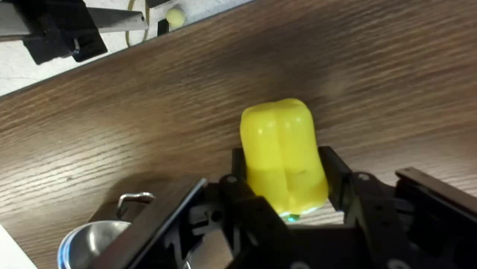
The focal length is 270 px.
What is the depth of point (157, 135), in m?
0.18
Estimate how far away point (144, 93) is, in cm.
17.2
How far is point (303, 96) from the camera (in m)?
0.16
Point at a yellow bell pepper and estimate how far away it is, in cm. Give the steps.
Location: (279, 142)
Edges: (246, 167), (317, 151)
Size in pixels = sqrt((317 - 246)**2 + (167 - 151)**2) = 73 px
Physical size ~ 3.6 cm
Distance from the camera = focal length * physical size / size in pixels = 270 * 3.6 / 73 = 13.3 cm
